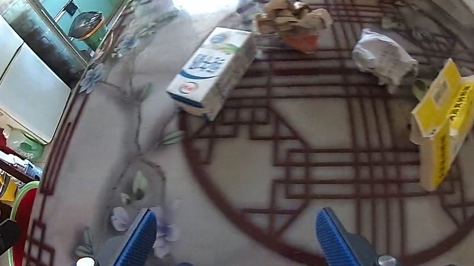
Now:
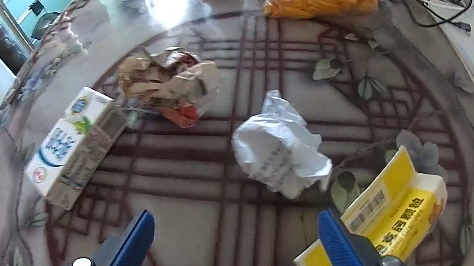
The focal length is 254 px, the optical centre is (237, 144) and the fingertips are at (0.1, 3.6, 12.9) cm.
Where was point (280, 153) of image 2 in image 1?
[389, 51]
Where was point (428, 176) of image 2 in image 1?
[469, 77]
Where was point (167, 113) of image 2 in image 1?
[295, 42]
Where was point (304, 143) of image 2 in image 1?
[400, 46]
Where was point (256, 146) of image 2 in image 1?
[373, 49]
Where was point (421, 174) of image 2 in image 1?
[464, 77]
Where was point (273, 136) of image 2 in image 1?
[384, 41]
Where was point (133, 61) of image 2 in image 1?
[277, 3]
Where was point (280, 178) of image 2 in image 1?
[390, 67]
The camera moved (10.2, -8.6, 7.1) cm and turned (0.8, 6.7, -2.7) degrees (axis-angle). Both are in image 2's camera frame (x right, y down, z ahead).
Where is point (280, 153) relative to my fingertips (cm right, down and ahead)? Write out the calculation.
Match in image 1: (389, 51)
Lens distortion: too large to triangulate
Depth ≈ 14.9 cm
Right of the camera = (x − centre x) × depth / focal length = (280 − 237) × 14.9 / 254 = 2.5 cm
Down from the camera = (y − centre y) × depth / focal length = (153 − 144) × 14.9 / 254 = 0.5 cm
Offset = (right, down, depth) − fingertips = (2.5, 0.5, 14.9) − (0.1, 3.6, 12.9) = (2.4, -3.1, 2.0) cm
If I closed now, would that point be between the fingertips? no
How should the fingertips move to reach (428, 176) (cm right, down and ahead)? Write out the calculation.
Match in image 1: (469, 77)
Lens distortion: too large to triangulate
Depth ≈ 14.7 cm
Right of the camera ≈ 14.1 cm
Down from the camera ≈ 2.3 cm
Offset = (right, down, depth) − fingertips = (14.1, 2.3, 14.7) − (0.1, 3.6, 12.9) = (14.0, -1.3, 1.8) cm
If I closed now, would that point be between the fingertips? no
